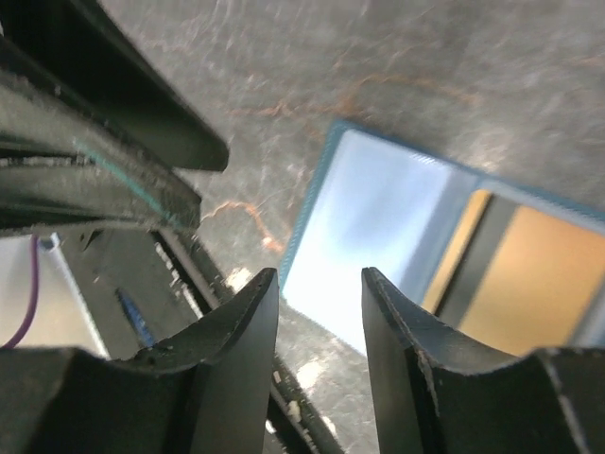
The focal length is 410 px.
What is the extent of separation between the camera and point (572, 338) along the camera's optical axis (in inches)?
5.82

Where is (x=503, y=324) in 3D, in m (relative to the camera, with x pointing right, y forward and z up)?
(0.080, 0.158, -0.039)

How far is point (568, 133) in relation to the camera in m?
0.153

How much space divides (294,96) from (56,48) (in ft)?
0.416

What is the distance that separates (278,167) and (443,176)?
4.16 inches

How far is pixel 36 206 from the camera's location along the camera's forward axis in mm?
132

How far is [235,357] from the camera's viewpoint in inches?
2.98

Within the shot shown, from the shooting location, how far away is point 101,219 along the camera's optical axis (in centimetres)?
13.4

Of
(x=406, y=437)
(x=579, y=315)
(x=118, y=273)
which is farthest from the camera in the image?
(x=118, y=273)

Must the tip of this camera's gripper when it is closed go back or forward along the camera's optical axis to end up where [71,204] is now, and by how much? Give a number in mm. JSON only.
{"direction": "back", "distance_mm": 18}

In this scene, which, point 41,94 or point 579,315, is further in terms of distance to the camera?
point 579,315

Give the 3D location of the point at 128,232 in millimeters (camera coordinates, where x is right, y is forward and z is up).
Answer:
(-143, 343, -4)

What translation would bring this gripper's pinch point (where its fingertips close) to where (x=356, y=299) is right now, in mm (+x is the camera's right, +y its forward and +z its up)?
(20, 46, -17)

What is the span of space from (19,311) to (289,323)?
0.401m

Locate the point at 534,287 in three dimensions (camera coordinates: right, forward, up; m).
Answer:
(0.090, 0.152, -0.023)

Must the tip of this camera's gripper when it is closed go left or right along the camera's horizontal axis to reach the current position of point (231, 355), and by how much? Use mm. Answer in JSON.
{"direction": "left", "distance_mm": 19}

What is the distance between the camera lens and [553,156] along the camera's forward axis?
0.513ft

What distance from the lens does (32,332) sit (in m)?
0.453

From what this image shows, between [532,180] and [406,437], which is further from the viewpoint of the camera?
[532,180]

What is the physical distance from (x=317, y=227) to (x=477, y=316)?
8.8 centimetres

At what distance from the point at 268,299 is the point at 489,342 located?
3.95 inches

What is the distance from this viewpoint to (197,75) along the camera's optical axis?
298mm

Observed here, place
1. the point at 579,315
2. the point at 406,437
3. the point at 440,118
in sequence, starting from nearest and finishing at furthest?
the point at 406,437 < the point at 579,315 < the point at 440,118

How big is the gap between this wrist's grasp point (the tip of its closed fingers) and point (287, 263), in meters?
0.083

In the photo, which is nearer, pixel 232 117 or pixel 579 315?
pixel 579 315

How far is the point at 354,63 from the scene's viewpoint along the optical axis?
21.5 centimetres
